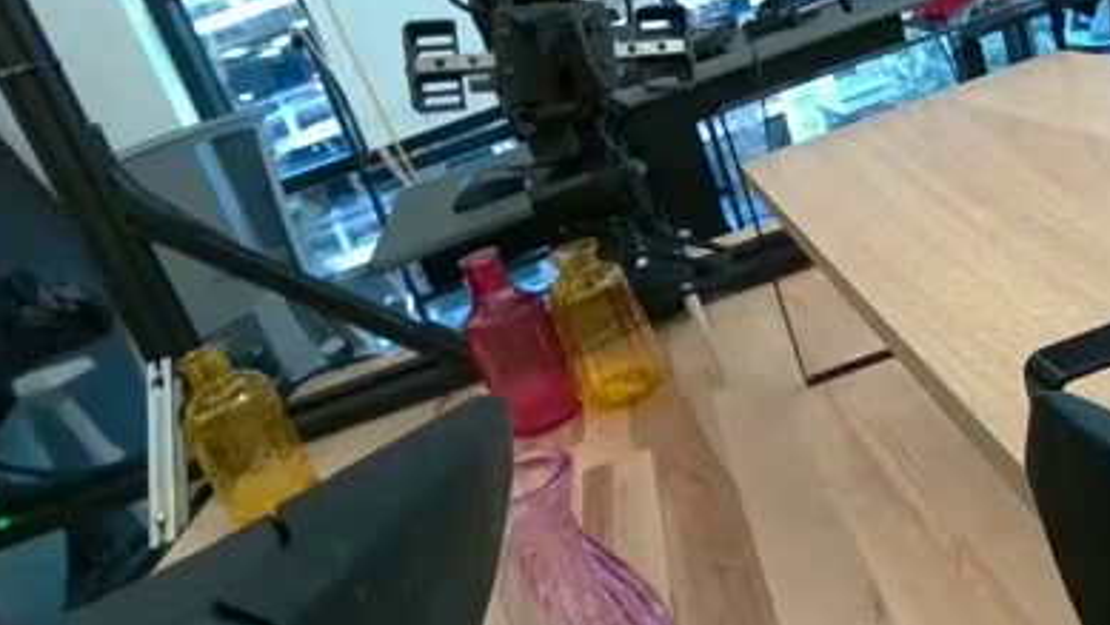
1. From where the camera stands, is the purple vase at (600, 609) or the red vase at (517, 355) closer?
purple vase
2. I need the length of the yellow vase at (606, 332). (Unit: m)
0.114
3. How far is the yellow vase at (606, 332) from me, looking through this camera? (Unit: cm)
63.2
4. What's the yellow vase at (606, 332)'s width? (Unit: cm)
5.9
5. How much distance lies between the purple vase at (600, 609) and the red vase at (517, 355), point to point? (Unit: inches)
9.8
